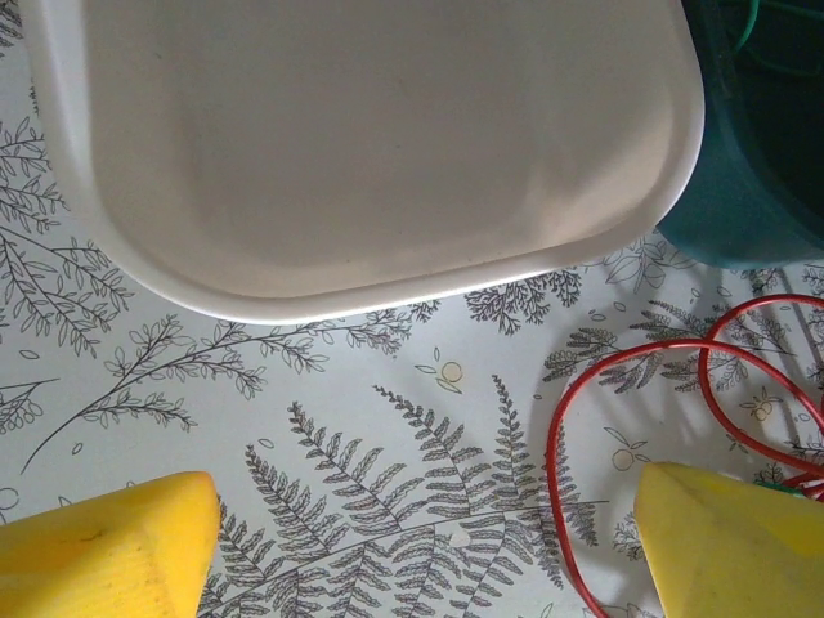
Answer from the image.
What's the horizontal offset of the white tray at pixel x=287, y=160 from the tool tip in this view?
Left 48 millimeters
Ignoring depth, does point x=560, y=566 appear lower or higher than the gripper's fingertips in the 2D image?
Lower
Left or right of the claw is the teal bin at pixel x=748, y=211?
Right
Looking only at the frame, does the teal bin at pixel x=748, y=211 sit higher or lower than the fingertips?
Higher
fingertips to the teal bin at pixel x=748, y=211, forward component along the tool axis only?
Approx. 76 millimeters
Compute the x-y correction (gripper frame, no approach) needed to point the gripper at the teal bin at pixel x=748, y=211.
Right 96 millimeters, up 34 millimeters
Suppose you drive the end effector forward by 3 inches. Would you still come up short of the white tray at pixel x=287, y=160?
Yes
